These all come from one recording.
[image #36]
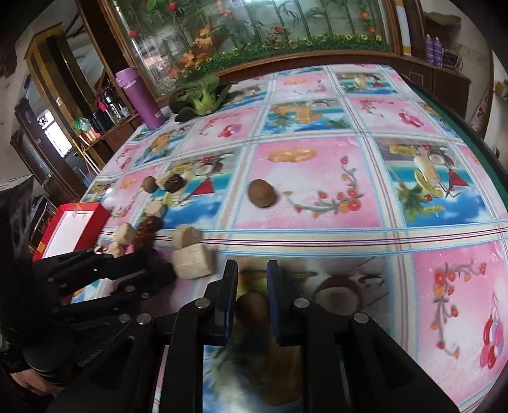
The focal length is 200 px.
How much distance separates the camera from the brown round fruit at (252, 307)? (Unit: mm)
102
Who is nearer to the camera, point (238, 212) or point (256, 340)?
point (256, 340)
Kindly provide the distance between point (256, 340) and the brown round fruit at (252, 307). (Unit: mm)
27
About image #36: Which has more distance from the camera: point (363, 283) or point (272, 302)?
point (363, 283)
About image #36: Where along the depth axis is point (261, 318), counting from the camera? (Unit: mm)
100
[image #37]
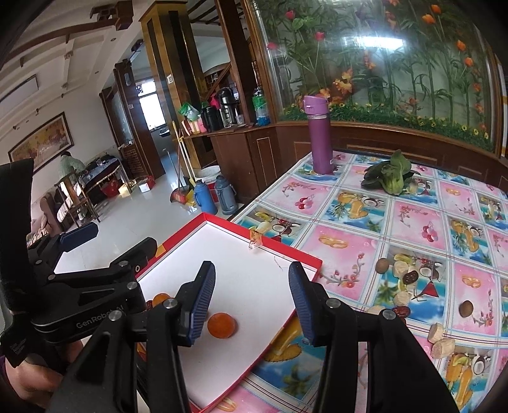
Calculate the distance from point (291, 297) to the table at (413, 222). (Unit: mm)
289
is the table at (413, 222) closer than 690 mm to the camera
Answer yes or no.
Yes
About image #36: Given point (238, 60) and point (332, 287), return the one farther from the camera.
point (238, 60)
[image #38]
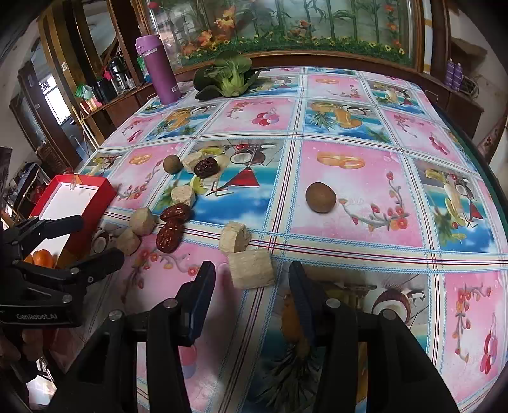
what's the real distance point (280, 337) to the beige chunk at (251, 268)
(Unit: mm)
50
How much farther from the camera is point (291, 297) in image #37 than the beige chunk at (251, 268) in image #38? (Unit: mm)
135
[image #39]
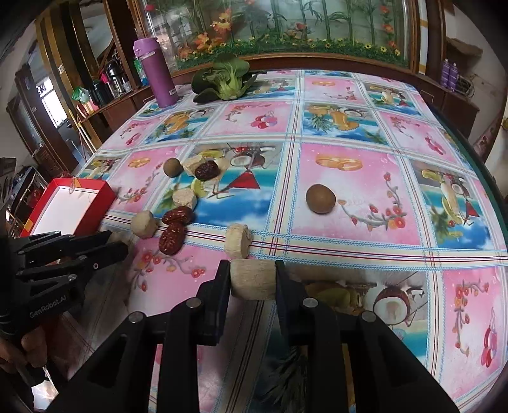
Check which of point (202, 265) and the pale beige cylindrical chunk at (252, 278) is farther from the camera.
point (202, 265)
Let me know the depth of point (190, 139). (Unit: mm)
275
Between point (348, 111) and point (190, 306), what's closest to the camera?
point (190, 306)
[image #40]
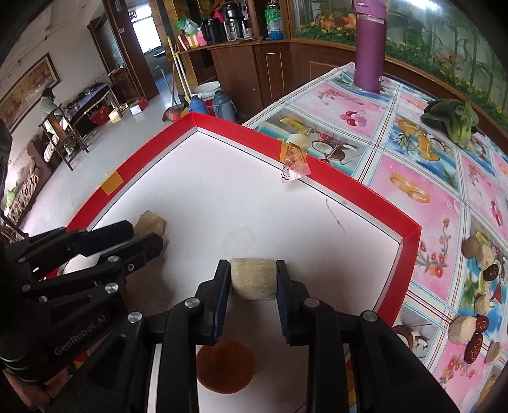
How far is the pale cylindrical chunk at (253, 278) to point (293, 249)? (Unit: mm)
46
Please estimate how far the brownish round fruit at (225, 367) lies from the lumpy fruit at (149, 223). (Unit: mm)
117
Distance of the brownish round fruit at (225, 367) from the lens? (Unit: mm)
77
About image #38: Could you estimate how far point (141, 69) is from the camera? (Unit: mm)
971
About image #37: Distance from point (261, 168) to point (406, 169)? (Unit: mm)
1315
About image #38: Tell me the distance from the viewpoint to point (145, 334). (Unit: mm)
63
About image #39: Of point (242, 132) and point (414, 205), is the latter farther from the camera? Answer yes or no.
No
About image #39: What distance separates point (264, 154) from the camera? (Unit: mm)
219
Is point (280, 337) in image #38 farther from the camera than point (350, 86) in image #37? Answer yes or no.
No
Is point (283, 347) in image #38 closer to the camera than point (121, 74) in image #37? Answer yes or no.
Yes
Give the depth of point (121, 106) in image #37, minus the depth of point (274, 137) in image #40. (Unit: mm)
2604
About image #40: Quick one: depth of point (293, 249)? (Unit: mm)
137
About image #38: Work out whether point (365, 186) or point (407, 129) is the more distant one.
point (407, 129)
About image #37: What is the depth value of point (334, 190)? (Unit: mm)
444
